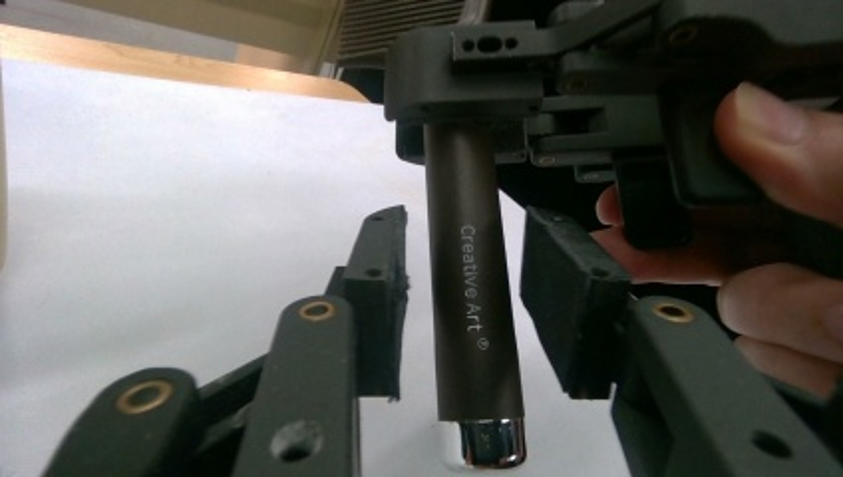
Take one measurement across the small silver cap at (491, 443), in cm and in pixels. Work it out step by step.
Real size ≈ 1.9 cm
Edge pixels: (443, 446), (524, 442)
Size in pixels = √((524 − 443)² + (446 − 442)²) = 81 px
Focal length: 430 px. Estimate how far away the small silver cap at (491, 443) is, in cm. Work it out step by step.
Distance from the camera = focal length × real size ÷ size in pixels = 430 × 1.9 ÷ 81 = 10.1 cm
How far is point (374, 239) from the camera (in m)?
0.10
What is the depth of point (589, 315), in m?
0.08
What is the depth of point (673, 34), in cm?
8.9
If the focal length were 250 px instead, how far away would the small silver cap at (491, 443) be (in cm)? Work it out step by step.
Distance from the camera = focal length × real size ÷ size in pixels = 250 × 1.9 ÷ 81 = 5.9 cm
